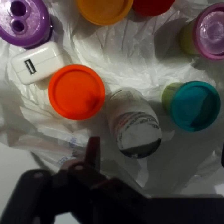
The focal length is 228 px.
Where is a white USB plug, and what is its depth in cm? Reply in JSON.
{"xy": [39, 63], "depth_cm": 20.4}
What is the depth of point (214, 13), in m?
0.213
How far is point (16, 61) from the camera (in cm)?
20.1
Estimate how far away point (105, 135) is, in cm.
24.7
